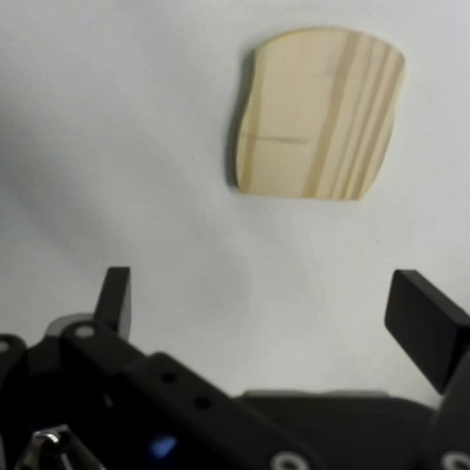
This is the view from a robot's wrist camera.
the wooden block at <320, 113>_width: 6.8 cm
